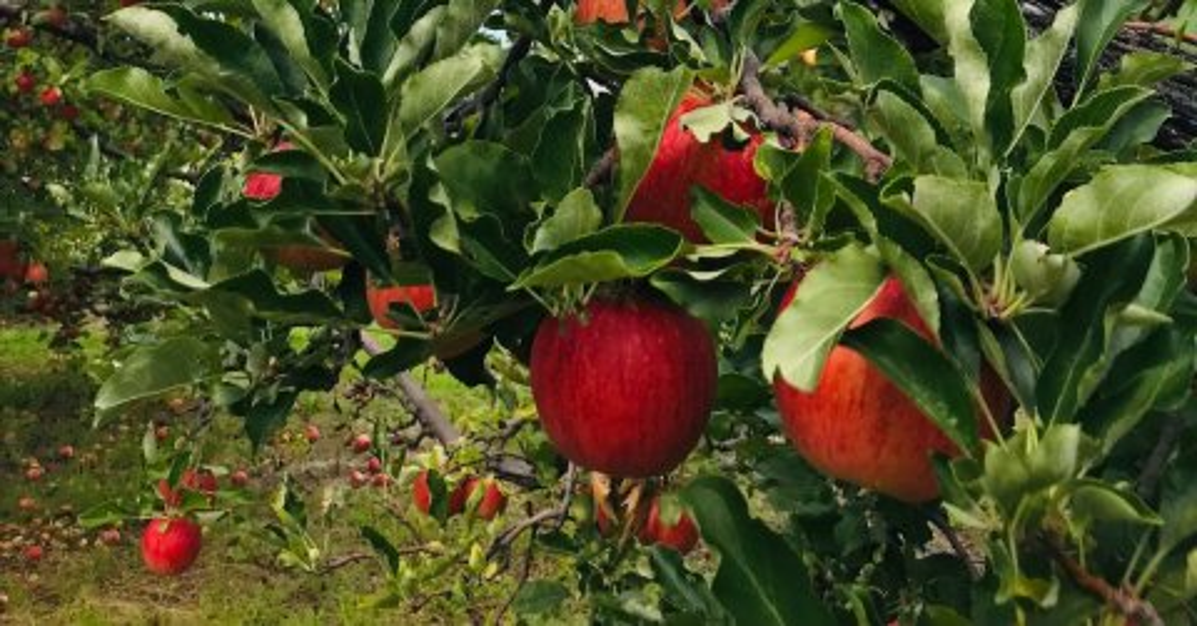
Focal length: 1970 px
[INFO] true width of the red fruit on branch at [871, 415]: 8.5 cm
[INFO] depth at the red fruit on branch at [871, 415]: 68.4 cm
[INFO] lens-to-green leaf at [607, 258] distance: 66.3 cm
